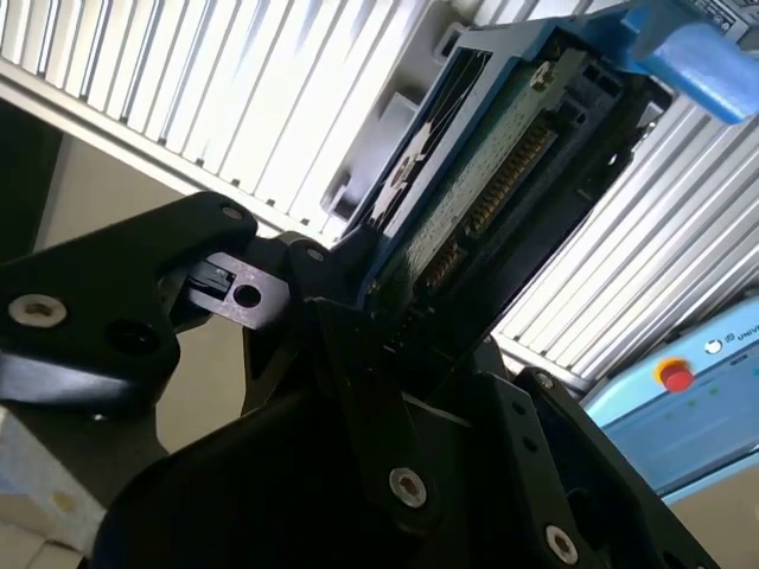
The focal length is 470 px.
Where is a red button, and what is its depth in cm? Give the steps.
Pixel: (676, 376)
Edges: (666, 366), (687, 387)
Apparent size = sqrt((687 - 666)^2 + (387 - 366)^2) = 30 px
Actual size ≈ 3.0 cm
Depth = focal length * actual size / apparent size = 470 * 3.0 / 30 = 47.0 cm
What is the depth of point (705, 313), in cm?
51.2
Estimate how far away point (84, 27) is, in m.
0.426
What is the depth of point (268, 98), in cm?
44.1
